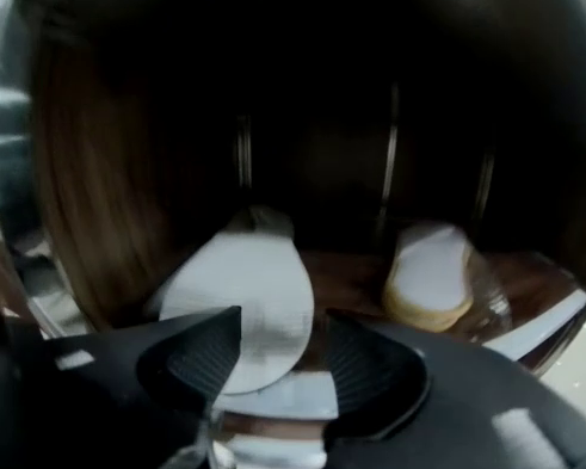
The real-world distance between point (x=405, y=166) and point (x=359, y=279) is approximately 33.4 cm.
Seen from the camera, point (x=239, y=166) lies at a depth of 41.3 cm.
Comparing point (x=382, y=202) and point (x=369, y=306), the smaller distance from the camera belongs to point (x=369, y=306).
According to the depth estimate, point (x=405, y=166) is 38.1 cm from the camera.
